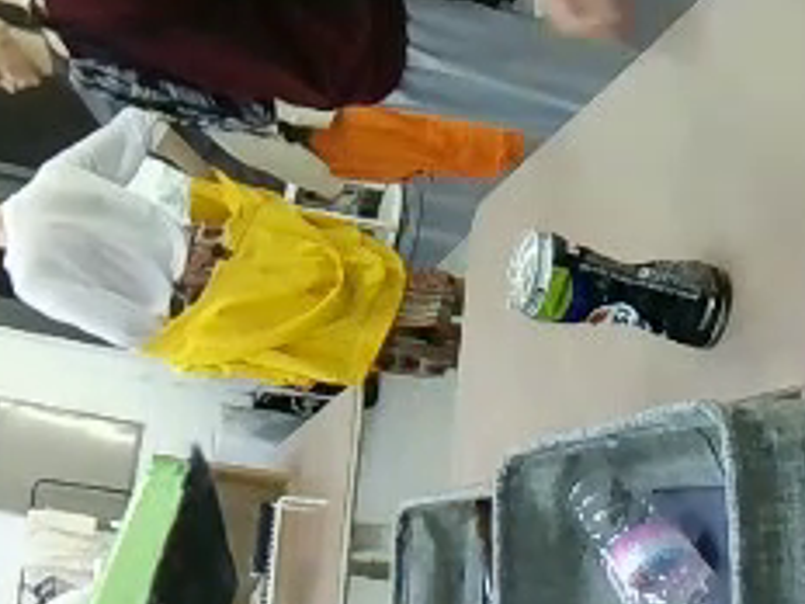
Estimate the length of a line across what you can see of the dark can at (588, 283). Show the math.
Physical size ~ 13.7 cm
Edges: (513, 271), (728, 307)
Apparent size = sqrt((728 - 513)**2 + (307 - 271)**2) = 218 px
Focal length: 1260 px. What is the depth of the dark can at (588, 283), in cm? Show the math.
Distance from the camera = focal length * physical size / apparent size = 1260 * 13.7 / 218 = 79.2 cm
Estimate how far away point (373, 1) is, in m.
2.206
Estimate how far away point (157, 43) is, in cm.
207.2
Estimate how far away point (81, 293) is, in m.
2.453
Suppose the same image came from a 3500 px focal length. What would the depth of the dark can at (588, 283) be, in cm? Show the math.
Distance from the camera = focal length * physical size / apparent size = 3500 * 13.7 / 218 = 220.0 cm
